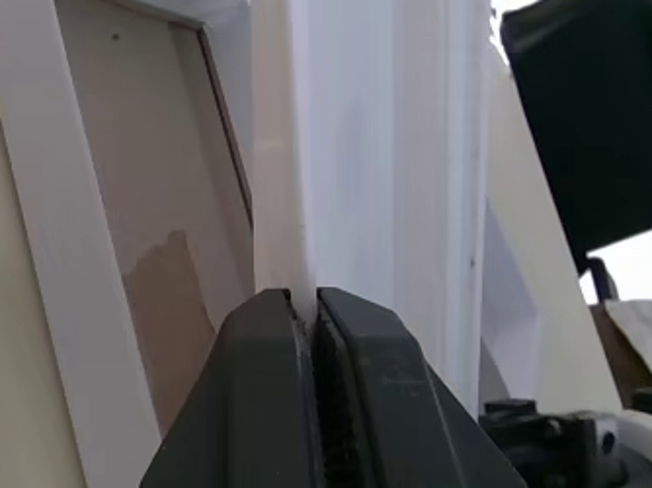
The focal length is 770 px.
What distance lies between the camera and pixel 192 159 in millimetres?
233

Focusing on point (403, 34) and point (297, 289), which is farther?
point (403, 34)

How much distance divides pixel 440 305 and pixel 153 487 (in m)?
0.110

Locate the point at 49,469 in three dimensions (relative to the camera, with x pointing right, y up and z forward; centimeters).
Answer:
(-5.7, -4.7, 15.3)

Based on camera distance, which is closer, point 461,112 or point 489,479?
point 489,479

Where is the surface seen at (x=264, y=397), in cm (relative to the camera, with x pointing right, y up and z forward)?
(-0.6, -1.4, 6.9)

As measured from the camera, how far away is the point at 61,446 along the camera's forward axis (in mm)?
157

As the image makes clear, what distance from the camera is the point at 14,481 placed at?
14.4cm

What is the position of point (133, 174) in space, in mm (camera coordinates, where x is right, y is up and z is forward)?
(-52, 19, 204)

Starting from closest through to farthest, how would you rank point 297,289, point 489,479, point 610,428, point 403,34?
1. point 489,479
2. point 297,289
3. point 403,34
4. point 610,428

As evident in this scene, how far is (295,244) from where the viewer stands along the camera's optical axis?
93 mm

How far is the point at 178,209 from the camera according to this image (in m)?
0.218

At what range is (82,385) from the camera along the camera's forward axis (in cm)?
16.1

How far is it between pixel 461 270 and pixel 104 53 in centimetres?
11.4

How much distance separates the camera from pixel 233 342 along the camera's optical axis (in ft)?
0.256

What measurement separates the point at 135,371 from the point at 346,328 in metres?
0.091

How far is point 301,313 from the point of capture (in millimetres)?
91

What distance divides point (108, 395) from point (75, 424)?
0.033 ft

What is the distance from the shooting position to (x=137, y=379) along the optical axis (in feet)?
0.521

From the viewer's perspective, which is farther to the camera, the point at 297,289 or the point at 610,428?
the point at 610,428

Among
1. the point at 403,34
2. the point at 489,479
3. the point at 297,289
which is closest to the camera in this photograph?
the point at 489,479

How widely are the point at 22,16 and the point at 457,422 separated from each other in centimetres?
14.1

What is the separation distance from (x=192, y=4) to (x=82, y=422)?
0.464ft
